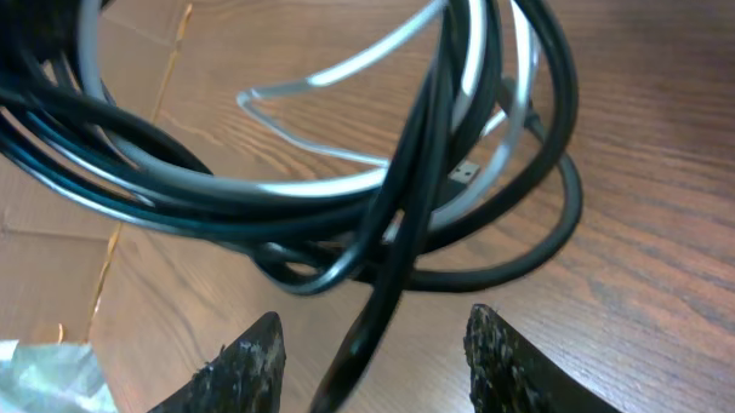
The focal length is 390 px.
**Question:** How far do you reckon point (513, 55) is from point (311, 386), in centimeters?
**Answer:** 31.6 cm

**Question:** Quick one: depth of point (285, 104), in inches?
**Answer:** 17.8 in

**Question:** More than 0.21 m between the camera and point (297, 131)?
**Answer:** yep

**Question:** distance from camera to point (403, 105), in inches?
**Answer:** 13.2 in

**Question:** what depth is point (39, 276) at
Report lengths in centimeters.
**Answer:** 68.8 cm

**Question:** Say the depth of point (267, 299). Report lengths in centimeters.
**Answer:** 41.0 cm

